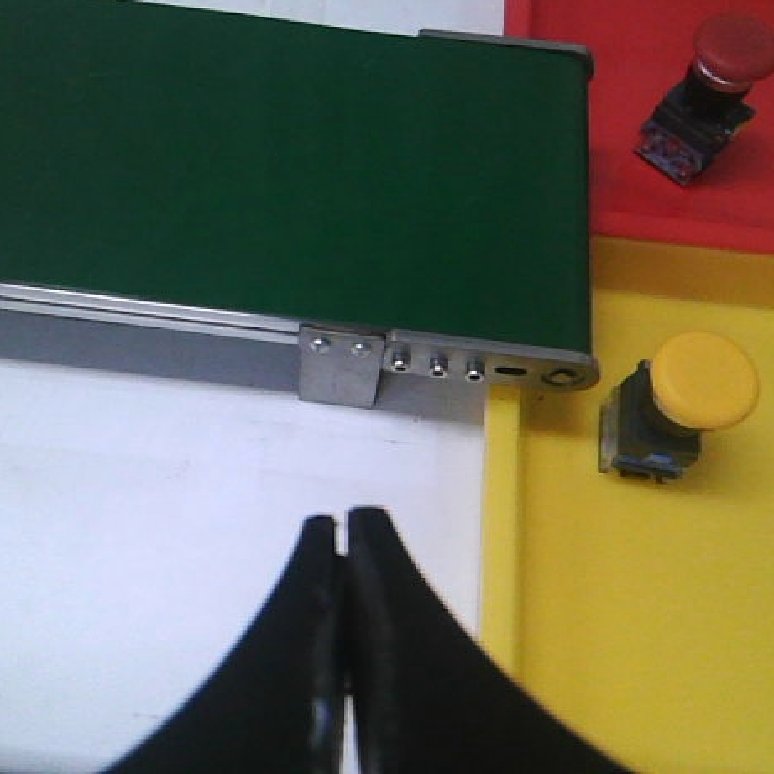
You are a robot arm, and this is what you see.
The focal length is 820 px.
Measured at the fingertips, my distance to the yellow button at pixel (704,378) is 22 cm.
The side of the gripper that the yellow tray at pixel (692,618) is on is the right.
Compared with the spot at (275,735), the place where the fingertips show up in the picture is higher.
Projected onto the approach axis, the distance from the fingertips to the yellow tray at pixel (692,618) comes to 18 cm.
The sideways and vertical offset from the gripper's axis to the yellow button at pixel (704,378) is 13 cm to the right and 4 cm down.
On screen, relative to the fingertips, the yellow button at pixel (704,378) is higher.
